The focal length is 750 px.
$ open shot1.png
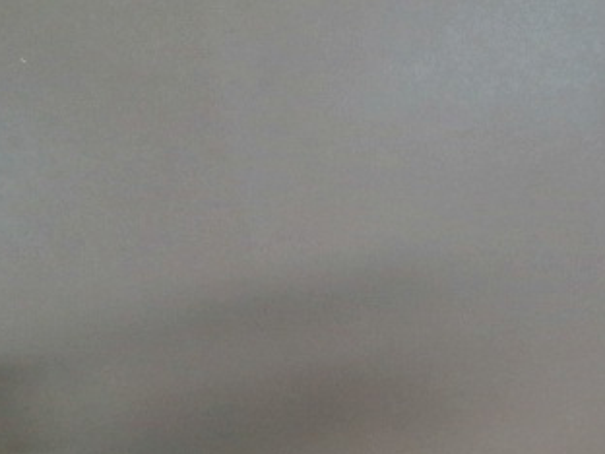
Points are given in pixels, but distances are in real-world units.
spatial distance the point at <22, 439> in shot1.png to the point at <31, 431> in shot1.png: 1.3 centimeters
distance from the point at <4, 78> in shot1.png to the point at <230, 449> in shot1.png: 36.7 centimeters
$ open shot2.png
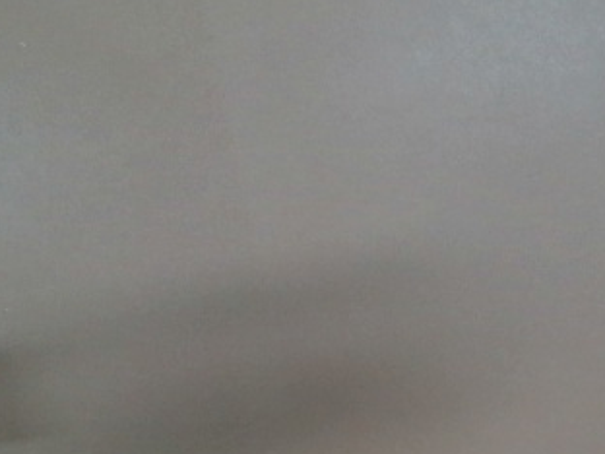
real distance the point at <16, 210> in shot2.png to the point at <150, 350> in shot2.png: 16.3 centimeters
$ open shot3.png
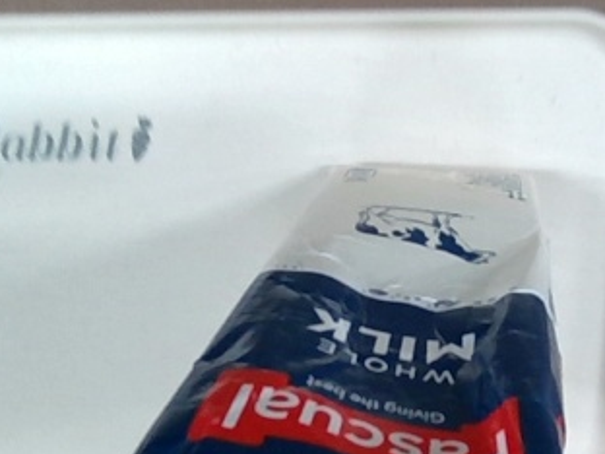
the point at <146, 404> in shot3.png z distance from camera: 33.4 centimeters
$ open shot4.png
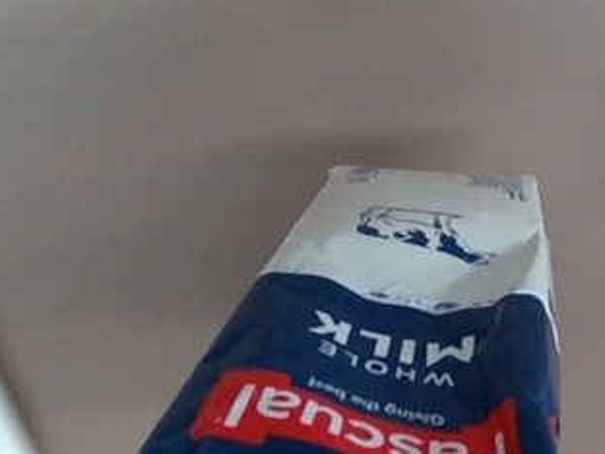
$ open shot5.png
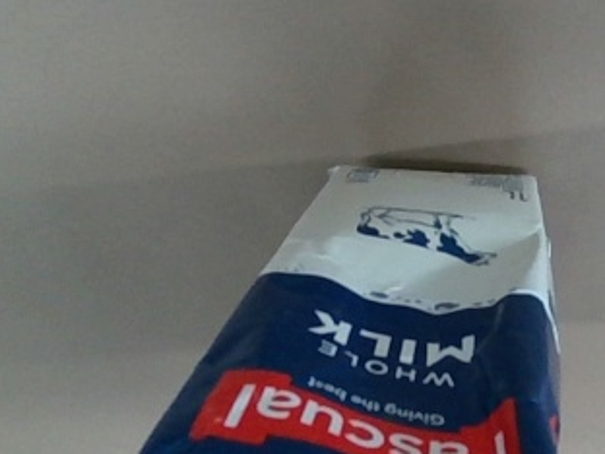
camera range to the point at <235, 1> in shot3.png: 28.8 centimeters
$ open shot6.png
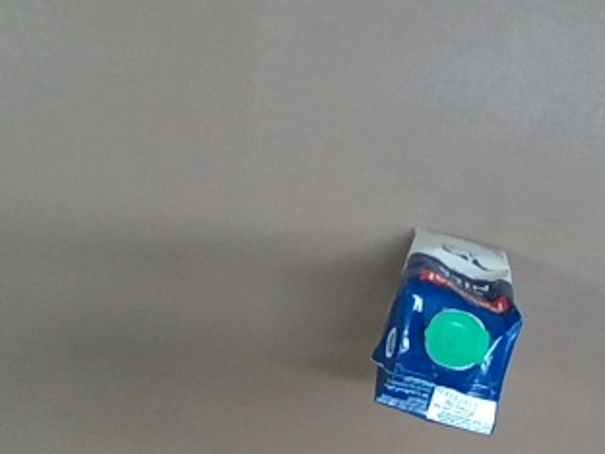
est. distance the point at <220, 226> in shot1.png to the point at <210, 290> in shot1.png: 5.7 centimeters
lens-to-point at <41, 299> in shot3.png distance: 32.8 centimeters
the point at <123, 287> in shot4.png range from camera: 50.0 centimeters
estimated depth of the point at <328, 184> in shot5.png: 25.6 centimeters
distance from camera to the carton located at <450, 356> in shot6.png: 39.8 centimeters
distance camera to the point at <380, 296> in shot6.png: 60.7 centimeters
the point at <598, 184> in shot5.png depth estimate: 26.6 centimeters
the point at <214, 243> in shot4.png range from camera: 47.1 centimeters
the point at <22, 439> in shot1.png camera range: 71.1 centimeters
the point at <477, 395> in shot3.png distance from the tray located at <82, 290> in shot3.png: 22.7 centimeters
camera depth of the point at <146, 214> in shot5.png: 32.4 centimeters
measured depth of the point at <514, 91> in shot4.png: 39.4 centimeters
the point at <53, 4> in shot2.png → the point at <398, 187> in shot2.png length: 31.4 centimeters
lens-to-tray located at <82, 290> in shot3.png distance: 32.4 centimeters
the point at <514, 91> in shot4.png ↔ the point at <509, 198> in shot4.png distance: 17.4 centimeters
